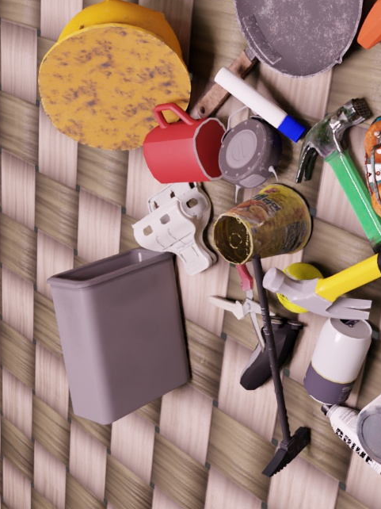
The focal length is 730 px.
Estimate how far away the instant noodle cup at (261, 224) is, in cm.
96.0
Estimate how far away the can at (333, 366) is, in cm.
94.5
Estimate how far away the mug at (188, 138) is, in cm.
102.1
